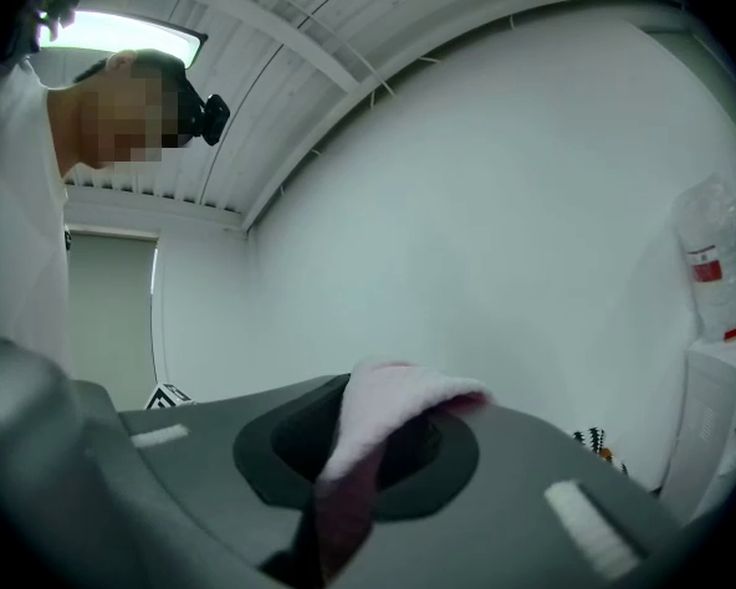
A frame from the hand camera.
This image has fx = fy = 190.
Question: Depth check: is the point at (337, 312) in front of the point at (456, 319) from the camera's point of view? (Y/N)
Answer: N

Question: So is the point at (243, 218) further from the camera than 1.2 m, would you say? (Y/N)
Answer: Y

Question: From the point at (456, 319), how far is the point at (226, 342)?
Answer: 2.14 m

